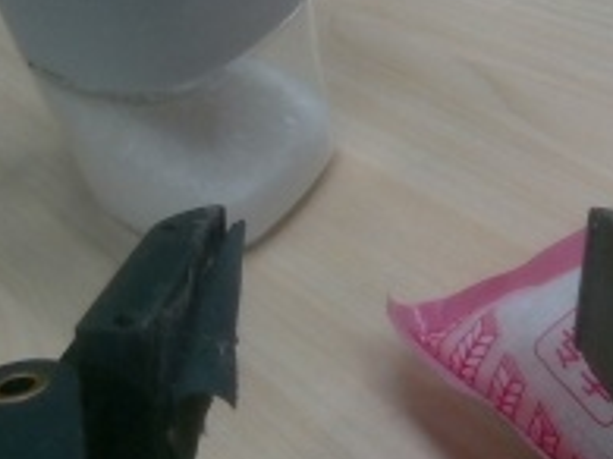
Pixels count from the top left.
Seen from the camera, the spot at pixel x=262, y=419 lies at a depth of 18.3 cm.
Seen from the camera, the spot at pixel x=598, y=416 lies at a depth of 13.3 cm.
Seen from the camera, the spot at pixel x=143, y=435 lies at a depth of 7.0 cm.
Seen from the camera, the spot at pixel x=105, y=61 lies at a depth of 16.5 cm.
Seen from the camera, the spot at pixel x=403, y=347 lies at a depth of 19.0 cm.
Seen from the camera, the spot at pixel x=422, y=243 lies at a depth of 21.2 cm.
